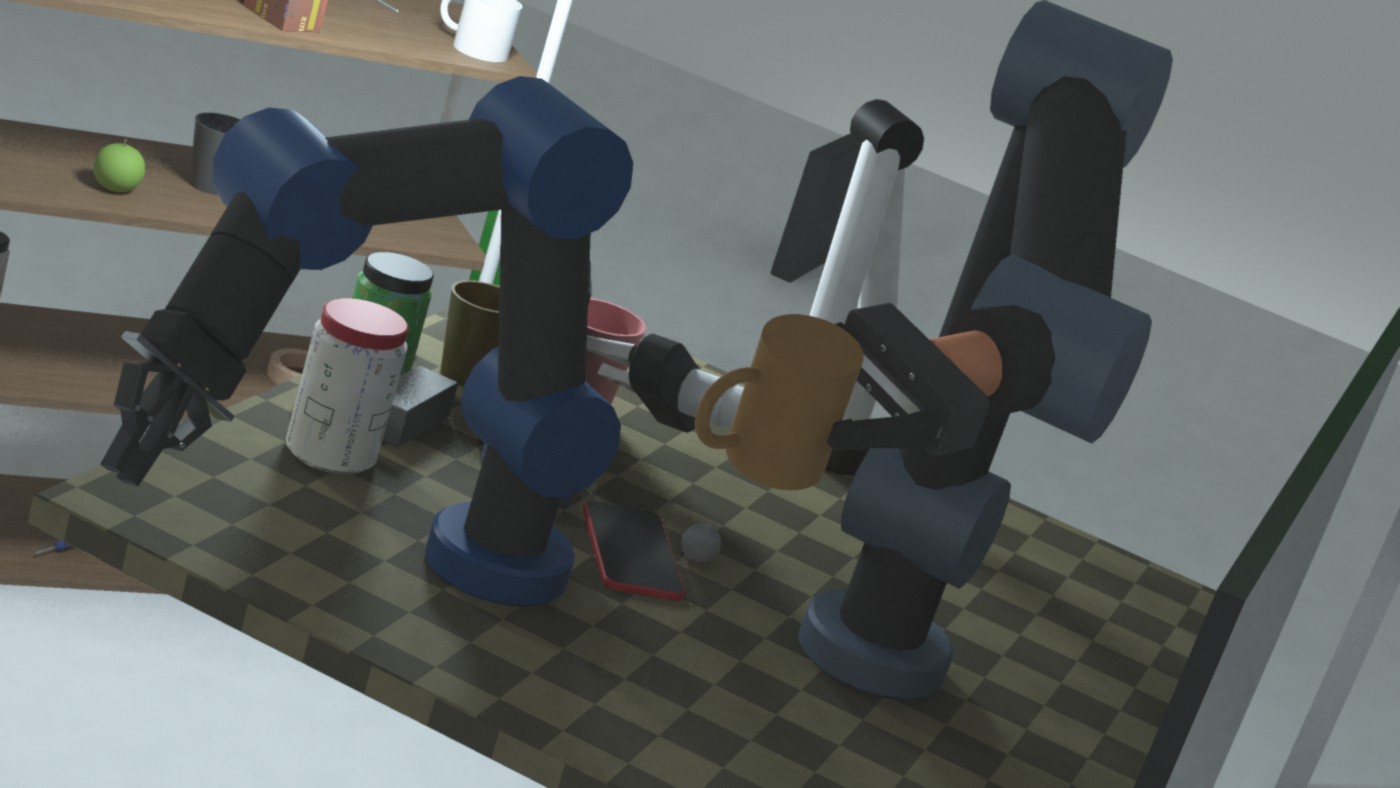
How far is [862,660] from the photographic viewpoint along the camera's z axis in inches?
85.37

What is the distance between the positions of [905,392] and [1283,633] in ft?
10.268

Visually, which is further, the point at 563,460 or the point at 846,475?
the point at 846,475

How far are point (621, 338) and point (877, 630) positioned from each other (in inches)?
17.87

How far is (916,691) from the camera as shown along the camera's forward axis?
218.8cm

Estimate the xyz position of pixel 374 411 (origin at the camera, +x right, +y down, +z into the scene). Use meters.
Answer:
(-0.290, 0.016, 2.247)

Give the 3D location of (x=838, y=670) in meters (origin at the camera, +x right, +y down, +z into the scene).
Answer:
(0.120, 0.239, 2.180)

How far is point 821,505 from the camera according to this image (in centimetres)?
252.0

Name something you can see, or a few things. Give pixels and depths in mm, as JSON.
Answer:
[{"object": "cup", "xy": [469, 328], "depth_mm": 2498}, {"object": "jar", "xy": [347, 386], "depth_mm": 2225}]

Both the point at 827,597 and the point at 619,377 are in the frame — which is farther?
the point at 619,377

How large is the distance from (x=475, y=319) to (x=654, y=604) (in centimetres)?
42.0

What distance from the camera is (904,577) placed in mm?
2167

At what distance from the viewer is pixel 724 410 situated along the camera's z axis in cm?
236.3

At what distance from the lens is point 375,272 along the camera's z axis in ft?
7.971

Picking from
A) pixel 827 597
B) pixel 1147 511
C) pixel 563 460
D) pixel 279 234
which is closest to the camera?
pixel 279 234

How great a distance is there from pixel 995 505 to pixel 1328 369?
436.5 cm

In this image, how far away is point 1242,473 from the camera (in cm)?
543.8

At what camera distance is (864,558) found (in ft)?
7.187
